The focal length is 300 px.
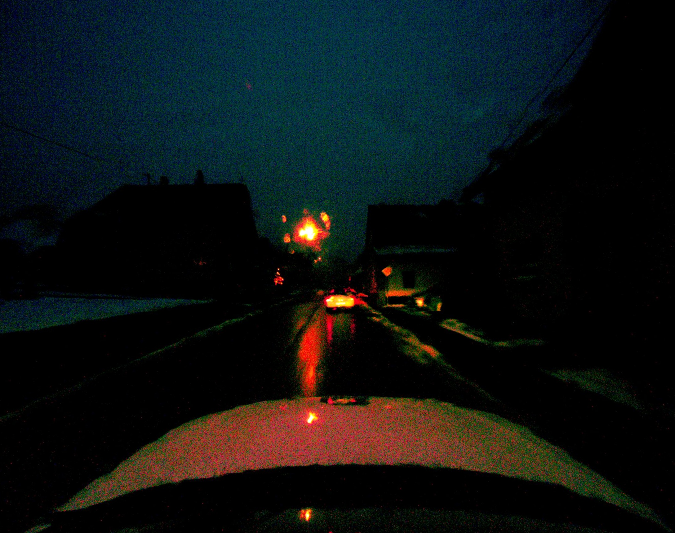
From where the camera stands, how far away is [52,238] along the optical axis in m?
27.3

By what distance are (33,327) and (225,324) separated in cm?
546

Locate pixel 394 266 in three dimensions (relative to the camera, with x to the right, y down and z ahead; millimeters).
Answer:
(3649, 52, 19037)

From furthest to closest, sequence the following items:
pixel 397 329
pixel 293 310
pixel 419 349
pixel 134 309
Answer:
pixel 293 310, pixel 134 309, pixel 397 329, pixel 419 349

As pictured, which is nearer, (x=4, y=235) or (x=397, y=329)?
(x=397, y=329)

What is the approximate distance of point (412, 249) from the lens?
61.7 feet

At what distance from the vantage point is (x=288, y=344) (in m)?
7.54

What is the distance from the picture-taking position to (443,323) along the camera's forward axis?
975 centimetres

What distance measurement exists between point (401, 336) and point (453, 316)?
10.6 feet

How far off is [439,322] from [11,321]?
11.3 metres

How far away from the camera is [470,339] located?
7.34 meters

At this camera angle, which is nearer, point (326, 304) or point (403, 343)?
point (403, 343)

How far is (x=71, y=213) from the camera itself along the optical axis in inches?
991

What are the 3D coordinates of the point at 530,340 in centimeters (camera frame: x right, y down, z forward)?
(431, 163, 657)

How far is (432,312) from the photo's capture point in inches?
552

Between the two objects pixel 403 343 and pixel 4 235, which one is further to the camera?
pixel 4 235

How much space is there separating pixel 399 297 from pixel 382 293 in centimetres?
104

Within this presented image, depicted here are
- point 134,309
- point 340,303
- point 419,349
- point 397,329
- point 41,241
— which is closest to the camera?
point 419,349

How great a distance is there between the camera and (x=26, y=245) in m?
26.3

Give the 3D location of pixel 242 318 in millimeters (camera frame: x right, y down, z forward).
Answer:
(-4153, 2247, 13156)

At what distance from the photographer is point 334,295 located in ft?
52.8

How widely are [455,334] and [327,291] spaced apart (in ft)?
29.3

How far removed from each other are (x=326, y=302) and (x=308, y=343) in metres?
8.60
